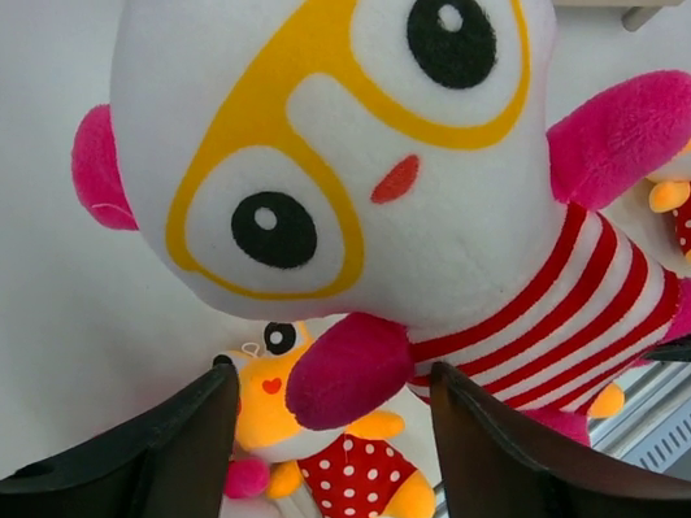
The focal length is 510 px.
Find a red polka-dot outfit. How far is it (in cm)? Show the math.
Pixel: (352, 479)
Edges: (316, 500), (399, 452)
Size in pixels = sqrt((399 - 316)**2 + (500 - 452)**2) = 96 px
Physical size ~ 7.9 cm
Depth = focal length * physical size / size in pixels = 510 * 7.9 / 96 = 42.0 cm
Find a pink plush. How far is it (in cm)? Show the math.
Pixel: (638, 123)
Edges: (597, 96), (651, 170)
Size in pixels = sqrt((651 - 597)**2 + (170 - 96)**2) = 92 px
Physical size ~ 2.3 cm
Depth = focal length * physical size / size in pixels = 510 * 2.3 / 92 = 12.8 cm
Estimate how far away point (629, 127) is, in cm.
11.8
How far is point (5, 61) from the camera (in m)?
0.465
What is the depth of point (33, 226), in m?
0.449
